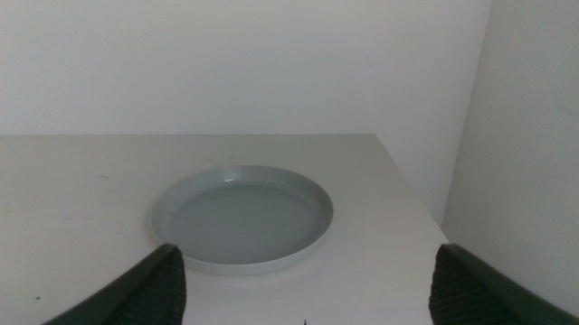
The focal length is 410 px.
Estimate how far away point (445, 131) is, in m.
0.67
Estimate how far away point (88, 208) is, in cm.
45.0
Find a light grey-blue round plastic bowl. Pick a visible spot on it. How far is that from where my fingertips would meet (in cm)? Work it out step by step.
Where the fingertips would meet: at (308, 274), depth ~ 11.9 cm
Light grey-blue round plastic bowl: at (244, 215), depth ~ 44.0 cm
Ahead = object depth - fingertip depth = 44.0 - 11.9 = 32.1 cm
Right of the fingertips ~ -4.9 cm
Down from the fingertips ~ 2.3 cm
Distance = sqrt(ahead**2 + right**2 + down**2) = sqrt(32.1**2 + (-4.9)**2 + 2.3**2) = 32.6 cm
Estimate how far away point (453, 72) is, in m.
0.62
